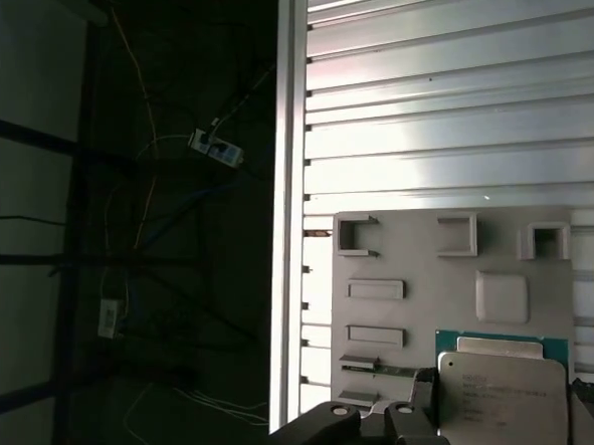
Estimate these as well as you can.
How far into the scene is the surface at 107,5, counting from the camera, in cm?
Roughly 164cm.
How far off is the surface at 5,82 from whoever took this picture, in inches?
Looks like 53in.
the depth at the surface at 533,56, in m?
0.36m, roughly.
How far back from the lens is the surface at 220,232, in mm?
Close to 1382mm.
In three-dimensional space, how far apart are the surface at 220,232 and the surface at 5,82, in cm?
I get 87cm.
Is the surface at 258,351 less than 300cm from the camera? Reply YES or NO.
YES.
